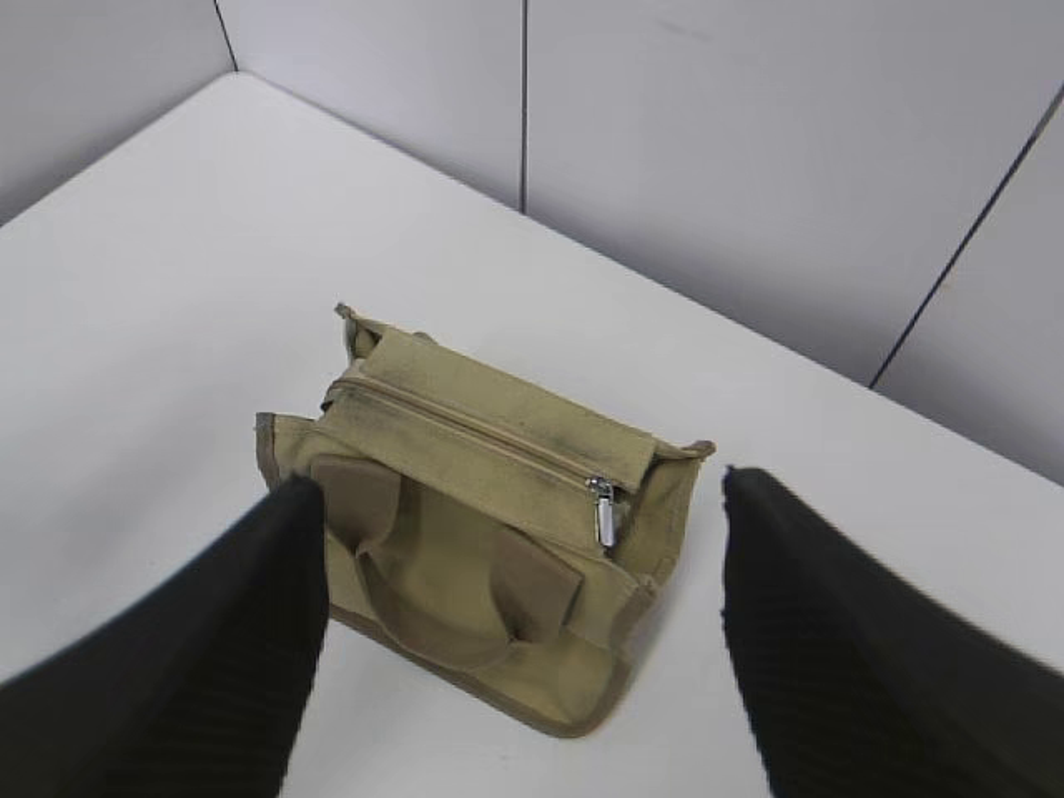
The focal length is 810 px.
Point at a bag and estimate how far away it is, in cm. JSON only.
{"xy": [436, 436], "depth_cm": 45.5}
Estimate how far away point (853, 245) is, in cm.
64.9
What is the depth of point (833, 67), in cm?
55.2
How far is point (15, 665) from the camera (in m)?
0.57
